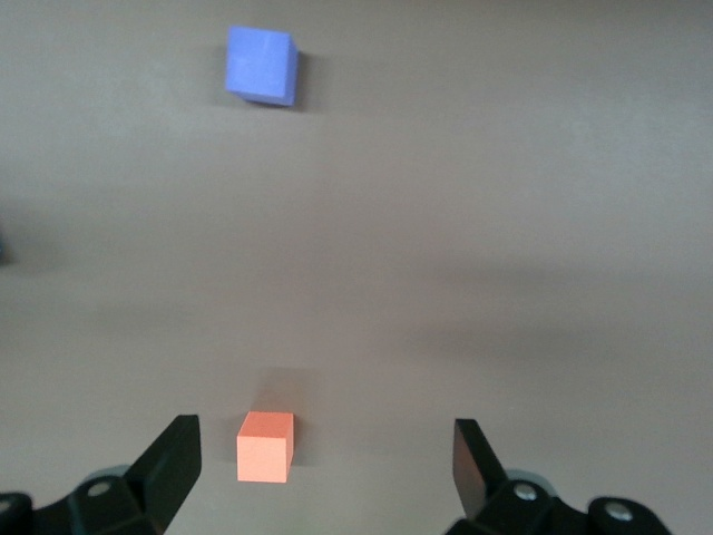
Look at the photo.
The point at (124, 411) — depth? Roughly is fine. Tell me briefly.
The z-distance from the camera to the point at (124, 411) is 57 cm.
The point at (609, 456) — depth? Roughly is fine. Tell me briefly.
The z-distance from the camera to the point at (609, 456) is 59 cm.
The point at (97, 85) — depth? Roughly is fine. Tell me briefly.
The z-distance from the camera to the point at (97, 85) is 48 cm.
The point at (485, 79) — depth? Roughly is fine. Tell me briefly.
The z-distance from the camera to the point at (485, 79) is 48 cm.
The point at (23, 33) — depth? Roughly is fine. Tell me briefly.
The z-distance from the camera to the point at (23, 33) is 47 cm.
